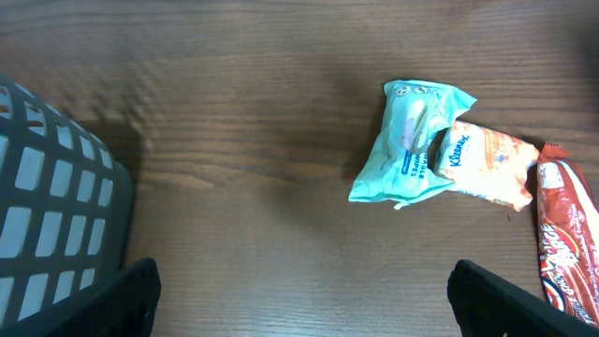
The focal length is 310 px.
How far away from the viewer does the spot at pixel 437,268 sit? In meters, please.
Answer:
0.247
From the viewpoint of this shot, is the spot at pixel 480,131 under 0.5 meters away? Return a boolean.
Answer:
true
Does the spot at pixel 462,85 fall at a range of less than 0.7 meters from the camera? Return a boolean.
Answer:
true
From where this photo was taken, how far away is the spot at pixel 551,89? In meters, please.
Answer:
0.275
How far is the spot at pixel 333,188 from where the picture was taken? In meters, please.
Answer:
0.271
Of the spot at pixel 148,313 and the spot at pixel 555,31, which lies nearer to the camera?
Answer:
spot at pixel 148,313
